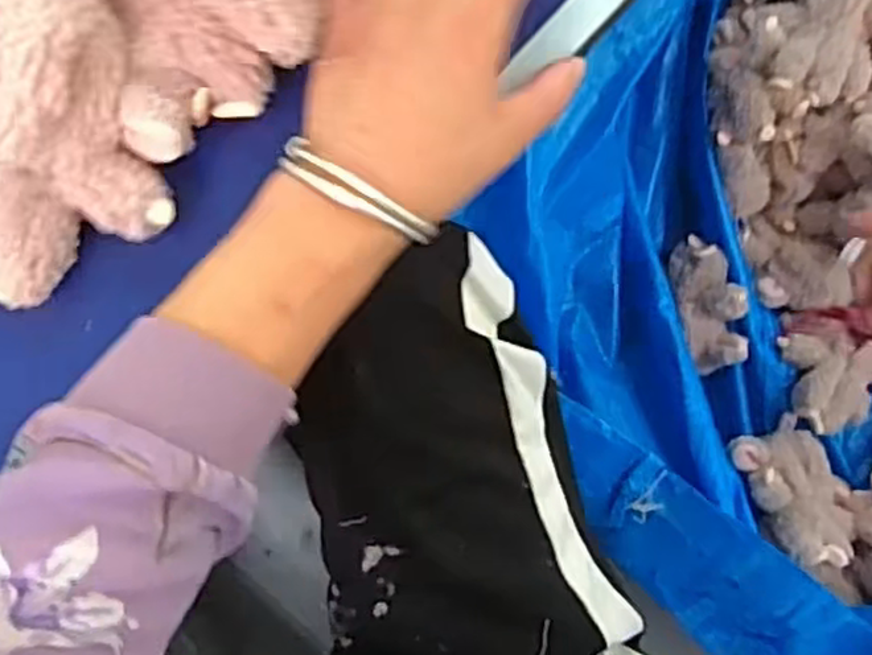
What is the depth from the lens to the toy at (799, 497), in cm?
81.5
